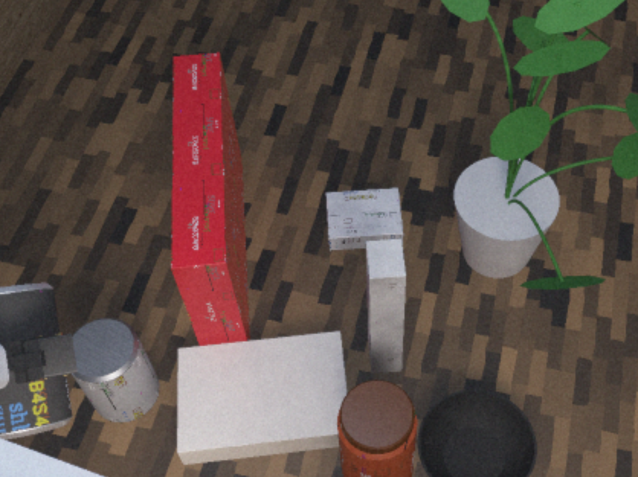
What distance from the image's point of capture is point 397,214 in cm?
108.4

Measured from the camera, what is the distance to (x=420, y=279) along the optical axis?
1061mm

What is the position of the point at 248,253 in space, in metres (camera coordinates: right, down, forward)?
(-0.087, 0.019, 1.096)

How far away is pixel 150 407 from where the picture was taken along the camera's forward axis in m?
0.980

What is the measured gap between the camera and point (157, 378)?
998 mm

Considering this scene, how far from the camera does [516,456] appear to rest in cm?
91.5

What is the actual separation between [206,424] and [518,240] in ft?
1.273

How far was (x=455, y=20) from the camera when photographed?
4.301 ft

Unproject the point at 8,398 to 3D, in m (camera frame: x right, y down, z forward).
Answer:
(-0.224, 0.116, 0.654)

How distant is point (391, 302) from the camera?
0.864 meters

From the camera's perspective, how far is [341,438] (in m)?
0.815

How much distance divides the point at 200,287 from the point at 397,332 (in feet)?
0.680

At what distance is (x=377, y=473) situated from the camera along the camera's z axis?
830 millimetres

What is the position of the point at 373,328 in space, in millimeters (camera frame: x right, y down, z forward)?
(56, 93, 906)
